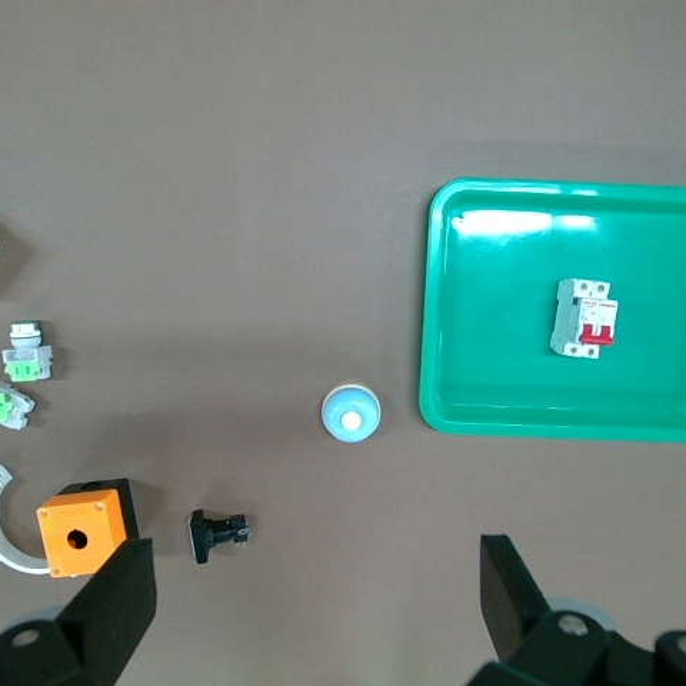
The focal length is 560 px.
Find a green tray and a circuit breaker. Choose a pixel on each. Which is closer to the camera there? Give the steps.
Green tray: pixel (465, 286), depth ≈ 59.8 cm
Circuit breaker: pixel (586, 319), depth ≈ 53.6 cm
Compare the depths: 53.6 < 59.8
Answer: circuit breaker
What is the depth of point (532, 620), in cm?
11.2
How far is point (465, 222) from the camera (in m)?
0.588
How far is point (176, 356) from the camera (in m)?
0.611
